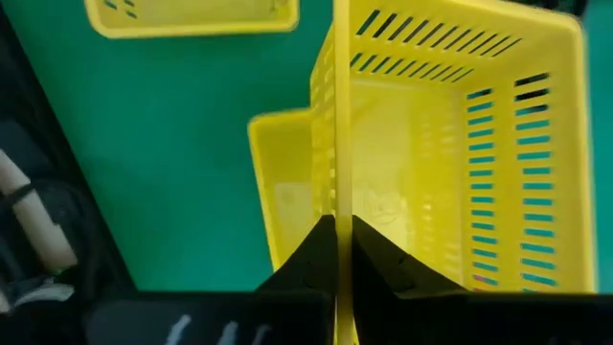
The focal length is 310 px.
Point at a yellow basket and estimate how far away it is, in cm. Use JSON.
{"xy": [122, 18], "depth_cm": 16.9}
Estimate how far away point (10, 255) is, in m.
0.202
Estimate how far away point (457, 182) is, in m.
0.161
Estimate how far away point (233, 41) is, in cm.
22.5
